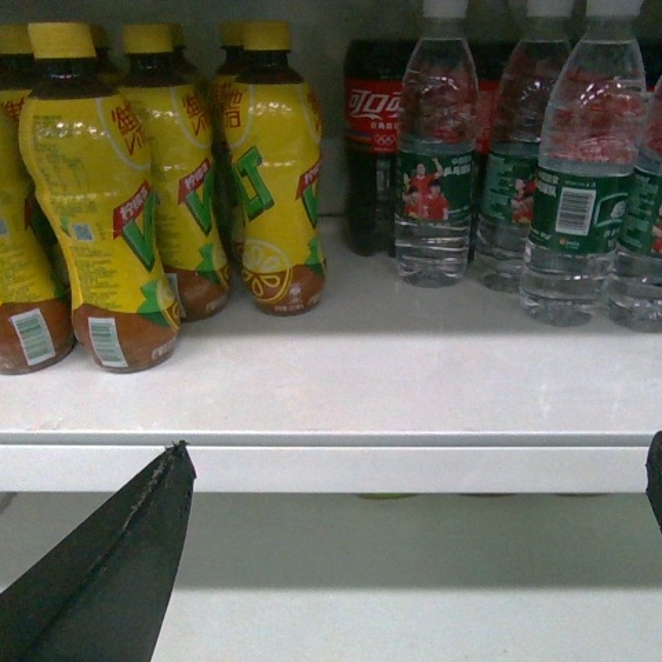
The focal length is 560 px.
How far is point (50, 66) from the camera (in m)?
0.29
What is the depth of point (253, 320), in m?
0.43
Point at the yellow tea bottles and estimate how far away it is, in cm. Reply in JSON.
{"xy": [106, 193], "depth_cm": 30.8}
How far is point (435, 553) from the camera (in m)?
0.55
